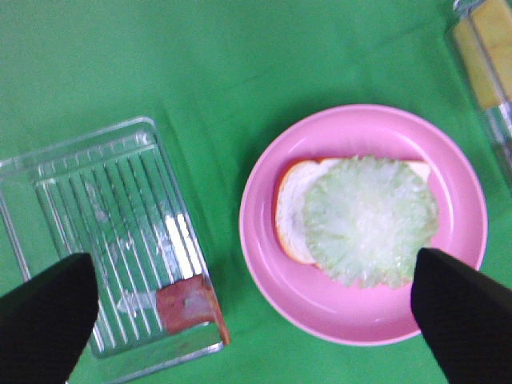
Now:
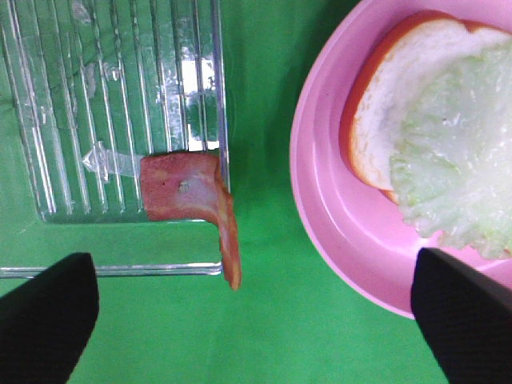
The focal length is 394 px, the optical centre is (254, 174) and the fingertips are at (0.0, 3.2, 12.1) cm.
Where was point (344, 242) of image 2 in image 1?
[304, 308]
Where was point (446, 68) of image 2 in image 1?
[313, 185]
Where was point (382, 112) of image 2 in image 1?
[290, 218]
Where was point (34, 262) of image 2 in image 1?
out of view
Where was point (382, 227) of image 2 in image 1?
[325, 289]
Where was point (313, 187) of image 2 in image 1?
[269, 276]
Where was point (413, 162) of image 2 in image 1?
[319, 241]
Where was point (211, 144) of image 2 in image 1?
[197, 270]
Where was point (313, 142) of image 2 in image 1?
[258, 247]
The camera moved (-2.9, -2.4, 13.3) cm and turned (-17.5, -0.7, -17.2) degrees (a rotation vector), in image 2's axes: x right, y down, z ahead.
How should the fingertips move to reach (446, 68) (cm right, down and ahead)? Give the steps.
In image 1: (313, 185)
Lens distortion: small
Corrected for the turn = (313, 185) rotated by (17.5, 0.7, 17.2) degrees = (332, 82)
Shift in x = 332 - 446 = -114 px
Pixels from centre = 332 - 254 = 78 px
Depth = (focal length * move right - pixels from centre * move ahead) / shift = (394 * (-2.9) - 78 * 13.3) / (-114) = (-1142.6 - 1037.4) / (-114) = -2180 / (-114) = 19.1 cm
Right of the camera = (x - centre x) * depth / focal length = (446 - 254) * 19.1 / 394 = 9.3 cm
Down from the camera = (y - centre y) * depth / focal length = (68 - 174) * 19.1 / 394 = -5.1 cm
From the fingertips = (right, down, depth) - fingertips = (9.3, -5.1, 19.1) - (0.0, 3.2, 12.1) = (9.3, -8.3, 7.0) cm
Between the fingers? no
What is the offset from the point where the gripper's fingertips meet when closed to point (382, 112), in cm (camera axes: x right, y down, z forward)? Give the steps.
In image 1: (290, 218)
Lens distortion: small
Corrected for the turn = (290, 218) rotated by (17.5, 0.7, 17.2) degrees = (299, 108)
Shift in x = 299 - 382 = -83 px
Pixels from centre = 299 - 254 = 45 px
Depth = (focal length * move right - pixels from centre * move ahead) / shift = (394 * (-2.9) - 45 * 13.3) / (-83) = (-1142.6 - 598.5) / (-83) = -1741.1 / (-83) = 21.0 cm
Right of the camera = (x - centre x) * depth / focal length = (382 - 254) * 21.0 / 394 = 6.8 cm
Down from the camera = (y - centre y) * depth / focal length = (112 - 174) * 21.0 / 394 = -3.3 cm
From the fingertips = (right, down, depth) - fingertips = (6.8, -3.3, 21.0) - (0.0, 3.2, 12.1) = (6.8, -6.5, 8.9) cm
Between the fingers? no
